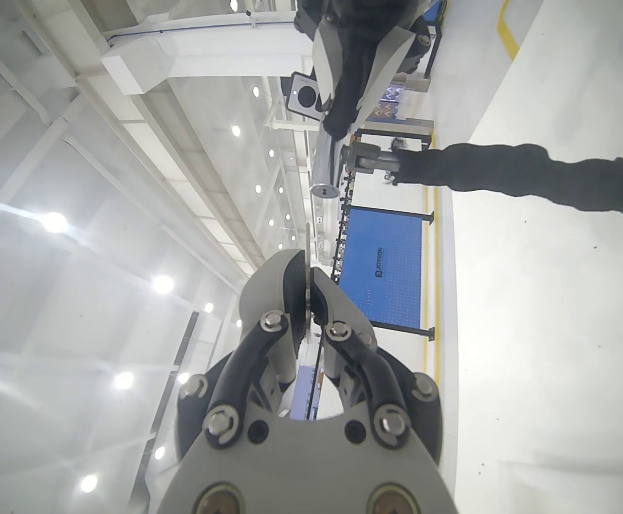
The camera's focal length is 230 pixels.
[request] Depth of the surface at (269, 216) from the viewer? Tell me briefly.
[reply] Roughly 661 centimeters.
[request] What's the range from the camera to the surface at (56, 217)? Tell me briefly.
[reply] About 318 centimeters from the camera.
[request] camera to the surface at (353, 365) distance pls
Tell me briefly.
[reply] 8 centimeters.
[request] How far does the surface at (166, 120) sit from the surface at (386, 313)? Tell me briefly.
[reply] Approximately 514 centimeters.
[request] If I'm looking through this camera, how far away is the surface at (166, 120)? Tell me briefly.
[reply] 425 centimeters, roughly.
